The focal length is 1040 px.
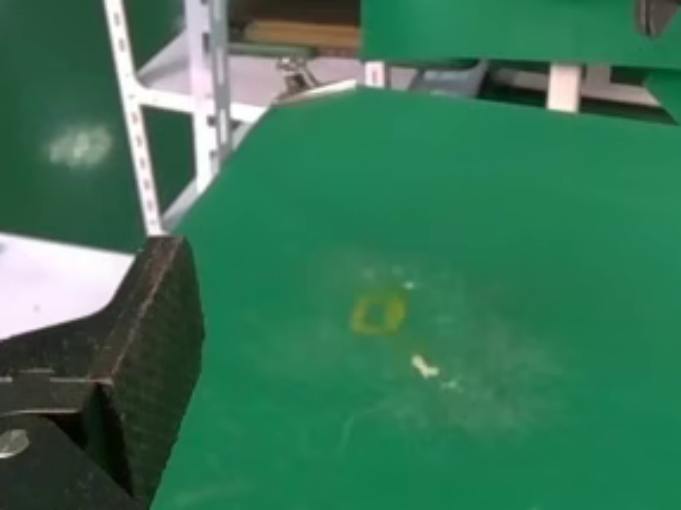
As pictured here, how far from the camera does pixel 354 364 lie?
606 mm

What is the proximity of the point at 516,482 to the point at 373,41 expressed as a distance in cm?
103.3

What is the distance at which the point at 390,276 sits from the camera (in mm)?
671

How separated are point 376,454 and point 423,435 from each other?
0.029 m

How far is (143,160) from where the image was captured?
1.967 metres

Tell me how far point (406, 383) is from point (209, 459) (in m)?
0.119

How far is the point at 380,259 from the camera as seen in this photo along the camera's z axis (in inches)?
27.03

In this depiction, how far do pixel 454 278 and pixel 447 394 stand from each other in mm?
106

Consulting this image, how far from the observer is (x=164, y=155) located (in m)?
2.288

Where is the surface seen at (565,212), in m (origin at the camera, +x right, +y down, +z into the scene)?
(0.164, -0.031, 0.729)

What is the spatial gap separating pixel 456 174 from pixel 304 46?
1083 millimetres

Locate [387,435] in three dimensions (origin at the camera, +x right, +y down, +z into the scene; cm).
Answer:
(2.7, 9.6, 56.0)

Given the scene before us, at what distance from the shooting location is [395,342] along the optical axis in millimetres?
621

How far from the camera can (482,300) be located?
0.650 meters

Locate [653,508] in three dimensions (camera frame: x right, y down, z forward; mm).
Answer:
(160, 129, 517)

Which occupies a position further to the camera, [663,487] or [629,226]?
[629,226]

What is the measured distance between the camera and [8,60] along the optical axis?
108.60 inches

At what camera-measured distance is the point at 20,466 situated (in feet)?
0.357

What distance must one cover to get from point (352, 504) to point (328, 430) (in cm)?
5.1
